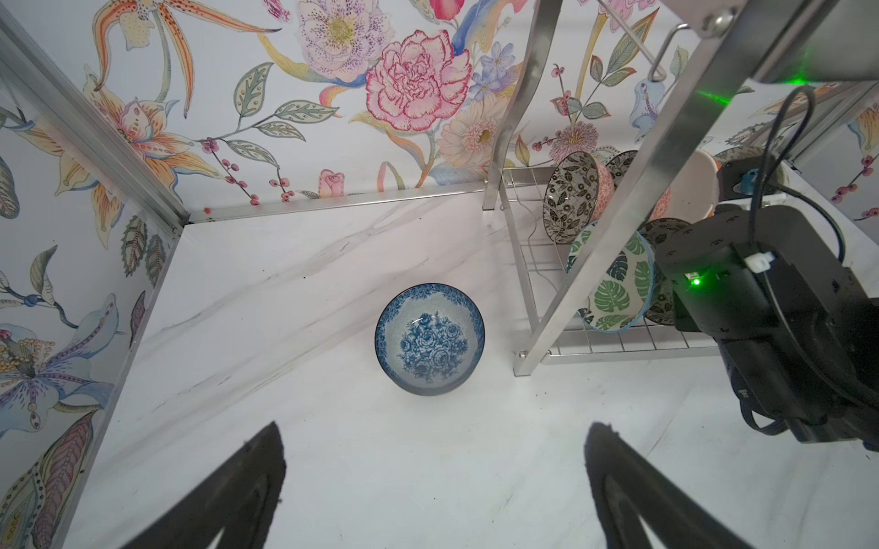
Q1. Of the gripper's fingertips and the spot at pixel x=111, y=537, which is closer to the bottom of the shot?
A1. The spot at pixel x=111, y=537.

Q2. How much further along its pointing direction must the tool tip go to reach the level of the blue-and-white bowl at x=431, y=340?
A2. Roughly 0.232 meters.

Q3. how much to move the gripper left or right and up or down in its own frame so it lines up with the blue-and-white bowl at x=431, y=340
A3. Left: 0.005 meters; down: 0.153 meters.

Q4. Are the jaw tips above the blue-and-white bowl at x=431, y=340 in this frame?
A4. No.

